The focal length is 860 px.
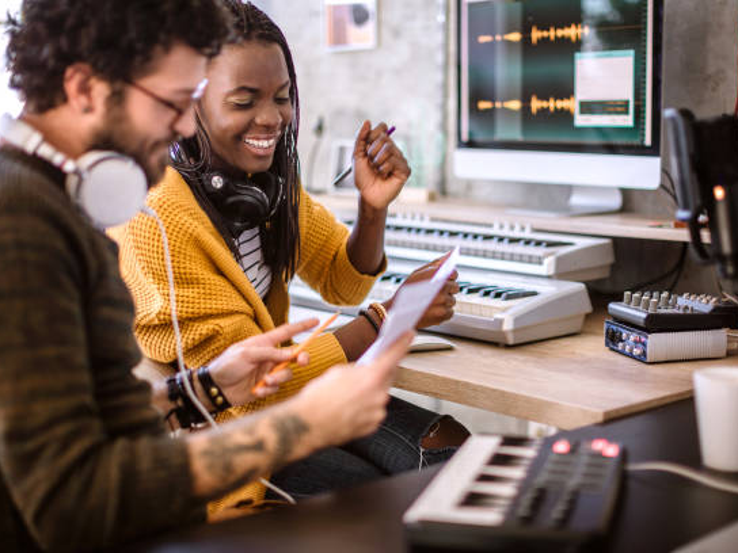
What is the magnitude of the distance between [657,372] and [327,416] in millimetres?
727

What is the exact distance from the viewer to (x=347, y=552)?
0.79m

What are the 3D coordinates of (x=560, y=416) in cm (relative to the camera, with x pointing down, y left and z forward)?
(20, -28, 123)

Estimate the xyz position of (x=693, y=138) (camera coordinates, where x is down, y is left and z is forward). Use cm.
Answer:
(-17, -40, 105)

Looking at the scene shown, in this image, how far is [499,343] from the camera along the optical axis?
1.59 metres

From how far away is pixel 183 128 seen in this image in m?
0.96

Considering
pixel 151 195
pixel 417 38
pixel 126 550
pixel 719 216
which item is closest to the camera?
pixel 126 550

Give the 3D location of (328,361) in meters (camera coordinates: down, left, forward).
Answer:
(0.15, 0.07, 1.49)

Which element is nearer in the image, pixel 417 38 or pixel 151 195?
pixel 151 195

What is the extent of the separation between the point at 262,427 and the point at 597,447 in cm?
38

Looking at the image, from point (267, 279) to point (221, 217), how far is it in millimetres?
209

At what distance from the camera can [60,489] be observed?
0.77 meters

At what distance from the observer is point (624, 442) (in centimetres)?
108

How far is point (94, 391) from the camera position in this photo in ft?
2.86

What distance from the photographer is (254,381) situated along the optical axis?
1288 mm

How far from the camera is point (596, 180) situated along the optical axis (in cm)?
197

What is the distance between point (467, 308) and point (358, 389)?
76 cm

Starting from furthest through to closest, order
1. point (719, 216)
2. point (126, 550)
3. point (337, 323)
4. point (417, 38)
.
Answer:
point (417, 38) > point (337, 323) > point (719, 216) > point (126, 550)

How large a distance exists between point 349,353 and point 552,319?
392 mm

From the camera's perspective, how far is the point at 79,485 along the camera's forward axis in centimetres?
77

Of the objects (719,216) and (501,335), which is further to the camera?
(501,335)

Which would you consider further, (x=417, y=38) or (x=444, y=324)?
(x=417, y=38)

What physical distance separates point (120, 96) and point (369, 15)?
6.48 ft
